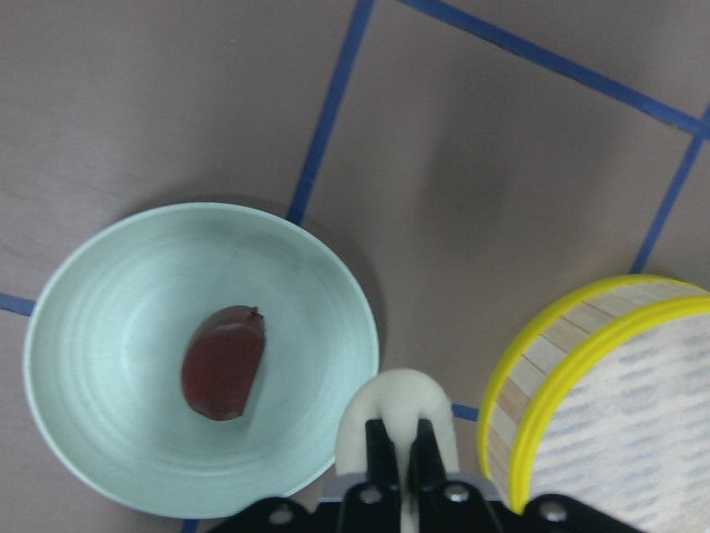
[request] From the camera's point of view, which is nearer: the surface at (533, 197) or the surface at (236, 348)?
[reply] the surface at (236, 348)
